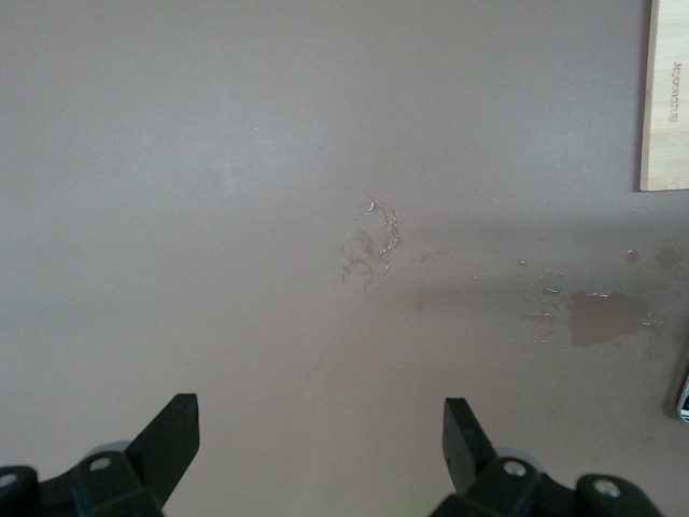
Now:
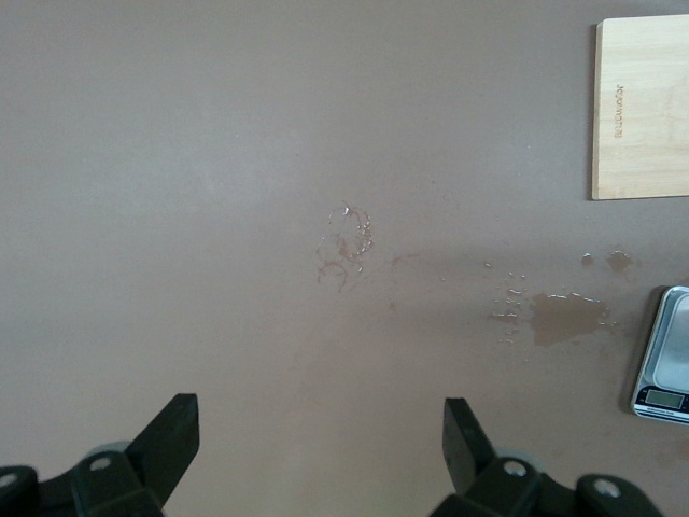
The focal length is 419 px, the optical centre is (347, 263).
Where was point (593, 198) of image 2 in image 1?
[642, 190]
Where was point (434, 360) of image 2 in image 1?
[464, 361]
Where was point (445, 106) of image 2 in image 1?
[478, 91]
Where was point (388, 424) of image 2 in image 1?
[415, 426]
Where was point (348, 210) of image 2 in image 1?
[373, 206]
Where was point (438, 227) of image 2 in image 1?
[470, 223]
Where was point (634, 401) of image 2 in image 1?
[681, 406]
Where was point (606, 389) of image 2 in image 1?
[649, 393]
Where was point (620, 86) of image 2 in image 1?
[678, 64]
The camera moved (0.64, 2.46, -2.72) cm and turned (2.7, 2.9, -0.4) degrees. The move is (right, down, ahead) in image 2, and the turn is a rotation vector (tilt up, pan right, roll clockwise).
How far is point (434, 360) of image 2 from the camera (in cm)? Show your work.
In image 1: (464, 361)
Lens distortion: small
Corrected for the turn = (464, 361) rotated by (-2.7, -2.9, 0.4) degrees = (442, 381)
Disparity in y = 381 - 360 = 21 px
Pixels from centre = 381 - 263 = 118 px
Depth = (focal length * move down - pixels from centre * move ahead) / disparity = (419 * 2.46 - 118 * (-2.72)) / 21 = (1030.74 - (-320.96)) / 21 = 1351.7 / 21 = 64.4 cm
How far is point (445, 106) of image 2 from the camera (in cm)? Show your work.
In image 1: (478, 91)
Lens distortion: small
Corrected for the turn = (478, 91) rotated by (-2.7, -2.9, 0.4) degrees = (454, 117)
Disparity in y = 117 - 106 = 11 px
Pixels from centre = 117 - 263 = -146 px
Depth = (focal length * move down - pixels from centre * move ahead) / disparity = (419 * 2.46 - (-146) * (-2.72)) / 11 = (1030.74 - 397.12) / 11 = 633.62 / 11 = 57.6 cm
